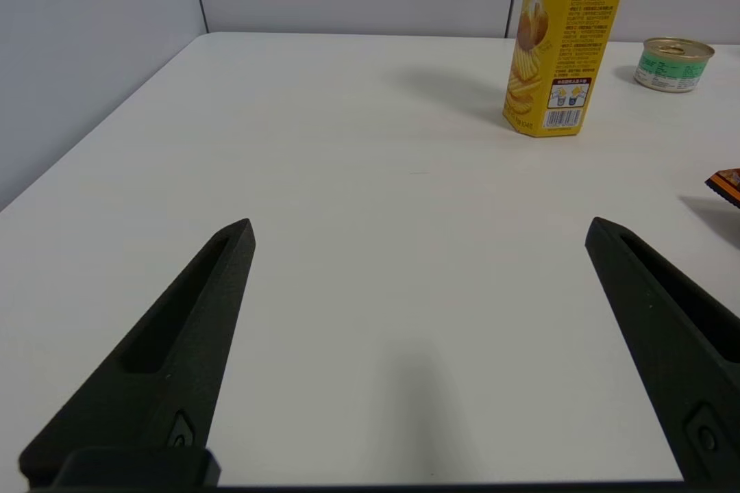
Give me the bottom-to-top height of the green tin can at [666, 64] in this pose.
3.7 cm
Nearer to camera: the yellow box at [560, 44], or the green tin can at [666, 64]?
the yellow box
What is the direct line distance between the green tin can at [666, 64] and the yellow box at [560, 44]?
19.6 cm
